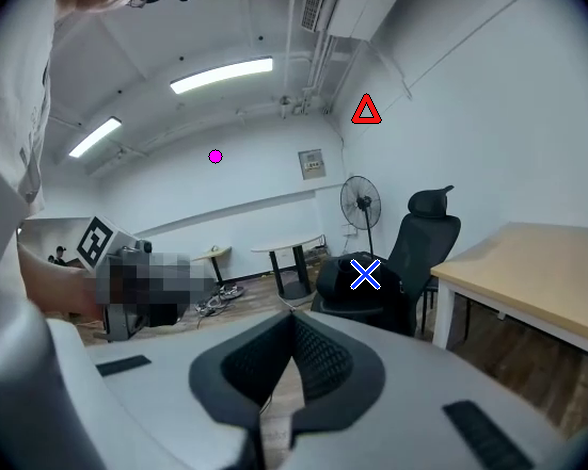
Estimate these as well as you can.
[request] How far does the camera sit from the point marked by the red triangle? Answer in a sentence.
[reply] The camera is 1.82m from the point marked by the red triangle.
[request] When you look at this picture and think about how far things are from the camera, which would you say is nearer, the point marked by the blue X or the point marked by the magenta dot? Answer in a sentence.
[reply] That's the point marked by the blue X.
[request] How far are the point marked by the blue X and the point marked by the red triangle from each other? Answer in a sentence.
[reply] My estimate is 2.49m.
